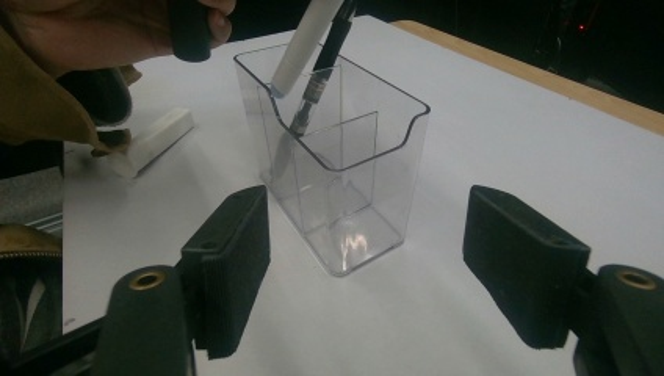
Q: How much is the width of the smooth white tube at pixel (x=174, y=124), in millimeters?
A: Approximately 24 mm
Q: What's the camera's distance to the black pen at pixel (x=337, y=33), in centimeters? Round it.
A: Approximately 21 cm
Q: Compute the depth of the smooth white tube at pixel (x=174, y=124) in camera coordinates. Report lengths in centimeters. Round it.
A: Approximately 32 cm
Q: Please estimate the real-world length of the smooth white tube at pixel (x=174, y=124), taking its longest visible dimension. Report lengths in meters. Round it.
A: Approximately 0.09 m
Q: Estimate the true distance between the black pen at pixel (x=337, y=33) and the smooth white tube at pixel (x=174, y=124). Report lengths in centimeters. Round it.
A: Approximately 19 cm
